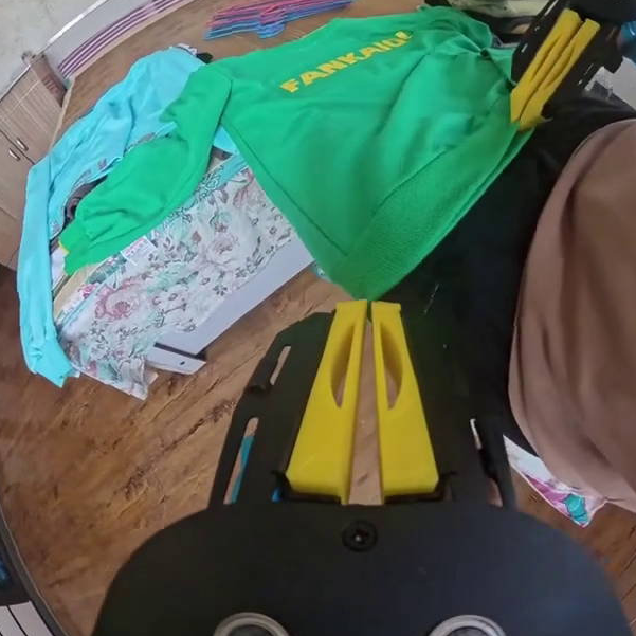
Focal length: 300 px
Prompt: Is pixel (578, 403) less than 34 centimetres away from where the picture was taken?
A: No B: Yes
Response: B

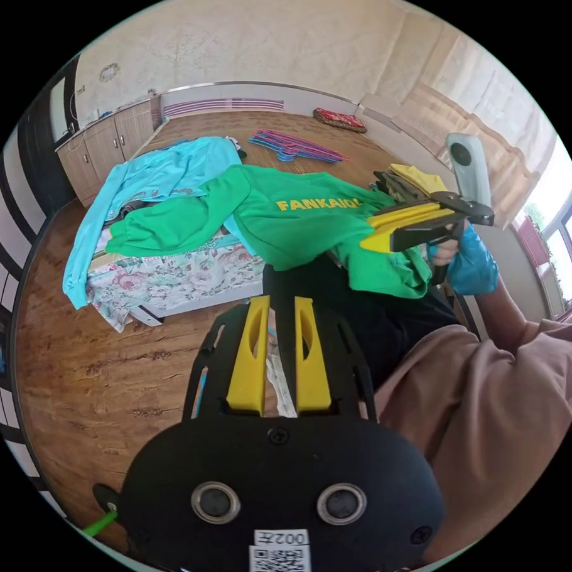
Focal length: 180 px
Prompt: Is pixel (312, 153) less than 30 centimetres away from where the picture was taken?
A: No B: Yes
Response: A

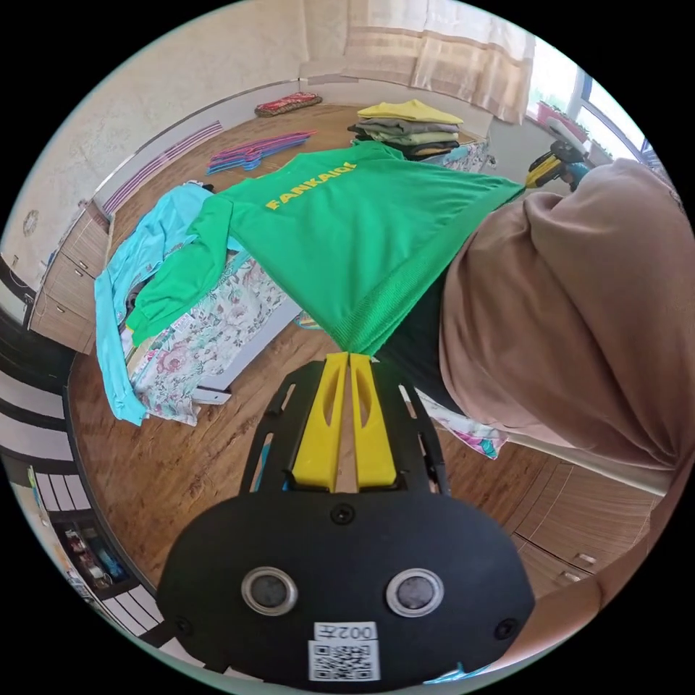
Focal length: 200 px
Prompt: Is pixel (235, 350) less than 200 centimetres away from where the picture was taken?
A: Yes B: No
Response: A

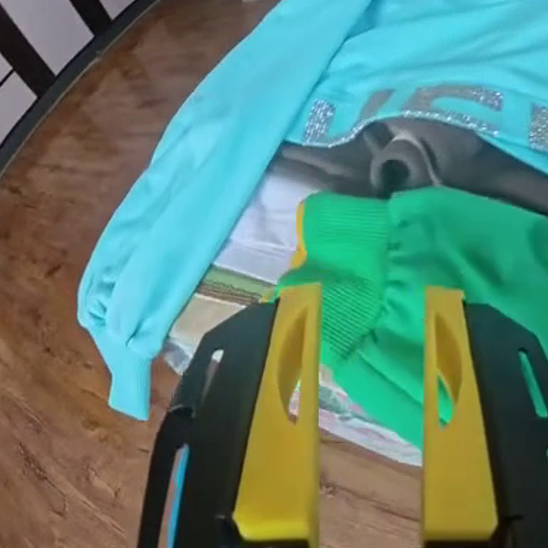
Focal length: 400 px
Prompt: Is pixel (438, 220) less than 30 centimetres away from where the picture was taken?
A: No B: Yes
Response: B

